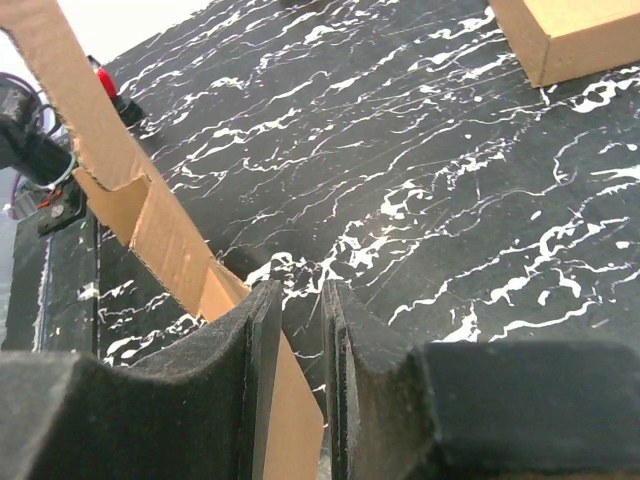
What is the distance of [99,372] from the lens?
37mm

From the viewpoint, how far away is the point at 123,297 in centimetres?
40.8

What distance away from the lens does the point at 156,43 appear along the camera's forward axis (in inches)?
26.69

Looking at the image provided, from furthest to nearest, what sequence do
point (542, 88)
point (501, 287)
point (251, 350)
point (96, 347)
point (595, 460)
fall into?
point (96, 347), point (542, 88), point (501, 287), point (251, 350), point (595, 460)

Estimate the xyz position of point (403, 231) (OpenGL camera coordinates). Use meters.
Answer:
(0.071, 0.010, -0.339)

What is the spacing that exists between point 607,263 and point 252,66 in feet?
1.561

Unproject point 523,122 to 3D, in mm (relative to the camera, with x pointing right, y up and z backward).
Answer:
(184, 110, -354)

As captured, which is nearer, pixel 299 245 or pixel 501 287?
pixel 501 287

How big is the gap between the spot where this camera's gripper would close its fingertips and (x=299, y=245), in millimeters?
219

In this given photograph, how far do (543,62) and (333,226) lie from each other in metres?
0.236

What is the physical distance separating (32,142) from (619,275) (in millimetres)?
631

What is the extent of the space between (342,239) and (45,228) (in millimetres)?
410

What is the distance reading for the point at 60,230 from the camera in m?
0.508

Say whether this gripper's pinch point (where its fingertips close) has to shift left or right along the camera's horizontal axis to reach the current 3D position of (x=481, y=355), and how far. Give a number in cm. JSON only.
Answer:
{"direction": "right", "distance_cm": 2.2}

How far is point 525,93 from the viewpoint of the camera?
0.369 m

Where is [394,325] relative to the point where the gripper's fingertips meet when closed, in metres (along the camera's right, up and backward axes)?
(0.065, -0.046, -0.152)

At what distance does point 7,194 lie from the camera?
594 mm

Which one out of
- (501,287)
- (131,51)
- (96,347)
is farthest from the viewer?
(131,51)

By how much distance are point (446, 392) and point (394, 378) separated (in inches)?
0.41

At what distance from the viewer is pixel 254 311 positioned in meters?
0.108

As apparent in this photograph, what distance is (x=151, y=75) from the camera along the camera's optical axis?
0.626 metres

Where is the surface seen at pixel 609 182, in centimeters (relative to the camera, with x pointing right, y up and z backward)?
(22.4, 4.7, -30.1)

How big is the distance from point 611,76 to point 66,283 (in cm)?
59.9

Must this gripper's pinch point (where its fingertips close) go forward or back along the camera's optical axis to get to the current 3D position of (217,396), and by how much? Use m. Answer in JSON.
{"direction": "back", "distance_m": 0.083}

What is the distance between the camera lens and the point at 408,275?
0.318 metres

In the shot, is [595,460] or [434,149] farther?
[434,149]

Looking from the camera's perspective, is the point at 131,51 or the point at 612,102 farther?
the point at 131,51
